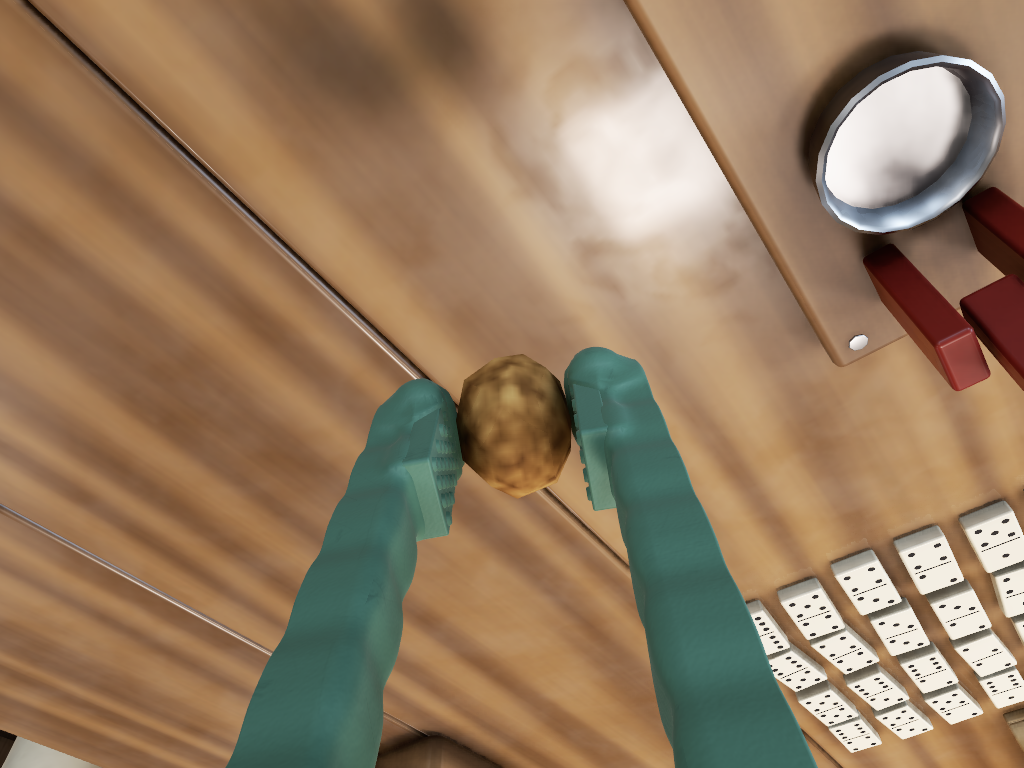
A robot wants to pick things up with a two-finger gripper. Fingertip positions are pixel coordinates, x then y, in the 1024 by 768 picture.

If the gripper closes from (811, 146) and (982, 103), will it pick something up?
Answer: No

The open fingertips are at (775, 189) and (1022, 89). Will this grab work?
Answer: Yes

